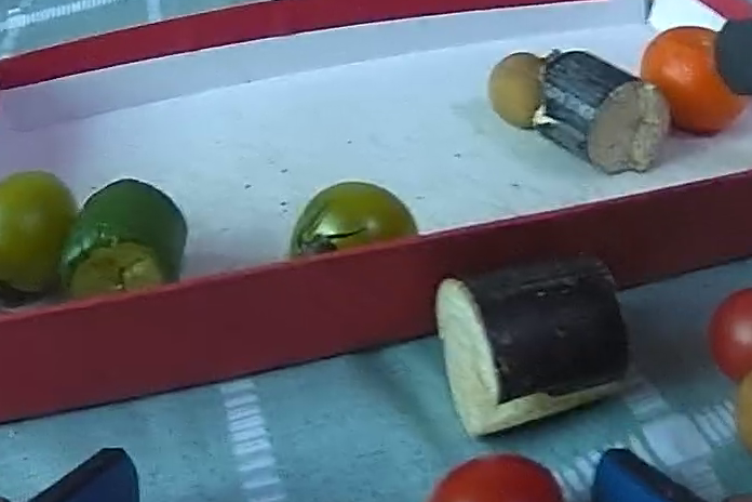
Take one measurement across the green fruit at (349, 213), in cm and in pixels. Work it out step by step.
Real size: about 2.8 cm
Edge pixels: (295, 225), (403, 203)
Size in pixels = sqrt((403 - 295)^2 + (225 - 203)^2) = 110 px
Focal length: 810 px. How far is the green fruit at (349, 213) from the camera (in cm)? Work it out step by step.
Depth = focal length * real size / size in pixels = 810 * 2.8 / 110 = 20.6 cm
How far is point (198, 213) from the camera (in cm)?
25.5
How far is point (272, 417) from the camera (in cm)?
18.5
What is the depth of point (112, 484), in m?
0.13
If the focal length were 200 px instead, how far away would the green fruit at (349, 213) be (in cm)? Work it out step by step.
Depth = focal length * real size / size in pixels = 200 * 2.8 / 110 = 5.1 cm
